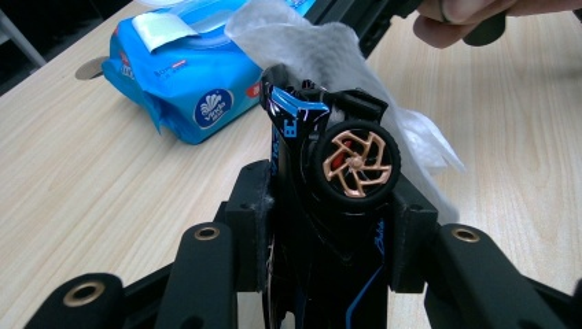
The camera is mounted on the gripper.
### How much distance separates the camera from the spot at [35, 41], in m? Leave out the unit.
1.867

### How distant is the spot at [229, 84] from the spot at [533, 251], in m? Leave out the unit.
0.225

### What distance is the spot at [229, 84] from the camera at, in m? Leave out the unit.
0.233

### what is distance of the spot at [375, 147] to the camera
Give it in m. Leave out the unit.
0.078

